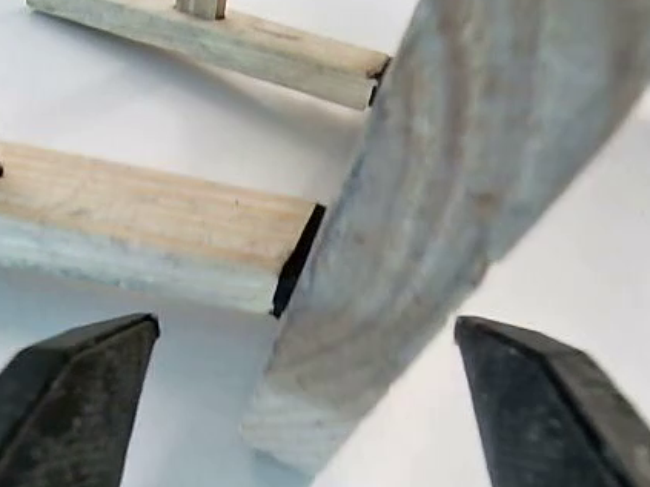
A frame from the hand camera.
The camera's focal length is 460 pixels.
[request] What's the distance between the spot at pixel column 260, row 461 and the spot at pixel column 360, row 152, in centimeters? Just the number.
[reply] 8.5
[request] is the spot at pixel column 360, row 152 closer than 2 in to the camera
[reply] no
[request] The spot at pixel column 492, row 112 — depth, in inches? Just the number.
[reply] 2.7
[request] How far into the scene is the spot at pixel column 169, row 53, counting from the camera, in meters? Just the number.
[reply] 0.279
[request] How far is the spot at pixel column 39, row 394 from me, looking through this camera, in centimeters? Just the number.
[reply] 5.7
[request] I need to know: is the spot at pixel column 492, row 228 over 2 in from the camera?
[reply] yes
